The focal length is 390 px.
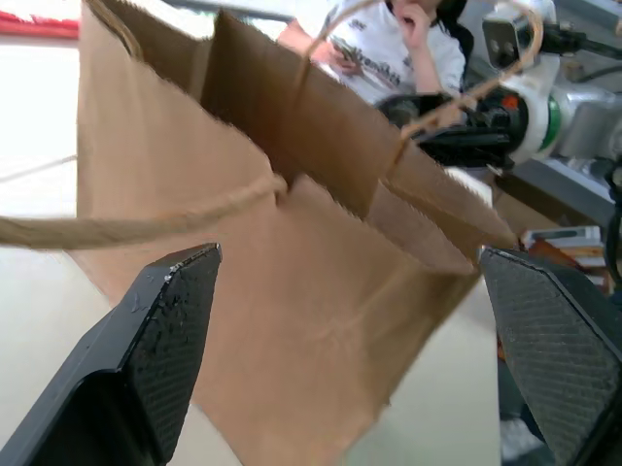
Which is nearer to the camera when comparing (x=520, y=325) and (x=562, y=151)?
(x=520, y=325)

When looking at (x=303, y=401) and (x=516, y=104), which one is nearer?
(x=303, y=401)

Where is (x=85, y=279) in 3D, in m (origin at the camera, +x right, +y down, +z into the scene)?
(-0.144, 0.029, 0.243)

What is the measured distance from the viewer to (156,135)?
0.15m

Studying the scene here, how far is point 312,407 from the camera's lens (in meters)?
0.17

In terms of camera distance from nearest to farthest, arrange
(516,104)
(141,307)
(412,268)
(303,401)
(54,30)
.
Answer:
(141,307) < (412,268) < (303,401) < (516,104) < (54,30)

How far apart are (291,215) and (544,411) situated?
0.09 m

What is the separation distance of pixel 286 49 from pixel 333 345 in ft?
0.51

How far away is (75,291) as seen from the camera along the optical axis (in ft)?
0.77

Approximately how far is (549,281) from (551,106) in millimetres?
301

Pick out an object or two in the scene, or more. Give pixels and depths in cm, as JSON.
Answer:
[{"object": "bag", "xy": [321, 292], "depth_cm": 13.9}, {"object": "person", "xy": [384, 49], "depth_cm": 101.4}]

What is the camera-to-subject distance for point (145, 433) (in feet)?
0.20

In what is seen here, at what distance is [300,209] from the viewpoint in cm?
13.0

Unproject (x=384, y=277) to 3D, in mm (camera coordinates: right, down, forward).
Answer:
(23, 14, 123)

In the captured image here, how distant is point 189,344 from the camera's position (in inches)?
3.03

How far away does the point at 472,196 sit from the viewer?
0.16 meters

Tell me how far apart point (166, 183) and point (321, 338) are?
0.09m

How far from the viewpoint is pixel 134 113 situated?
15.3cm
